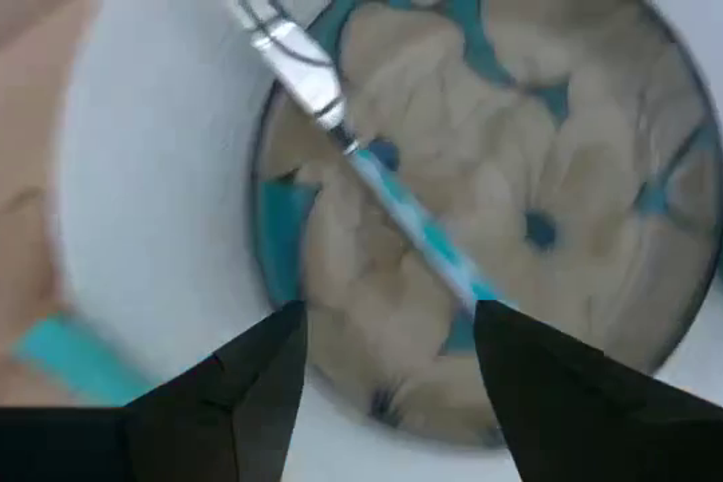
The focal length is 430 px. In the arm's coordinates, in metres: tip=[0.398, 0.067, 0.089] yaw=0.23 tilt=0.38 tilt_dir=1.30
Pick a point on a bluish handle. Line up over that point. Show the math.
Bluish handle: at (387, 201)
Spot straight below the gripper: (340, 283)
Gap right in the picture: about 0.020 m
Gap up in the picture: about 0.034 m
Picture right, in the arm's axes = (cos(yaw), sin(yaw)) = (cos(0.23), sin(0.23)) = (0.974, 0.228)
Picture up, in the arm's axes = (-sin(yaw), cos(yaw)) = (-0.228, 0.974)
Move = gap right * picture right + gap up * picture up = 0.020 * (0.974, 0.228) + 0.034 * (-0.228, 0.974) = (0.012, 0.038) m
Goal = tip + move = (0.398, 0.067) + (0.012, 0.038) = (0.410, 0.105) m
Distance to move = sqrt(0.012^2 + 0.038^2) = 0.040 m
Already lined up (within 0.02 m)? 0.040 >= 0.02, so no
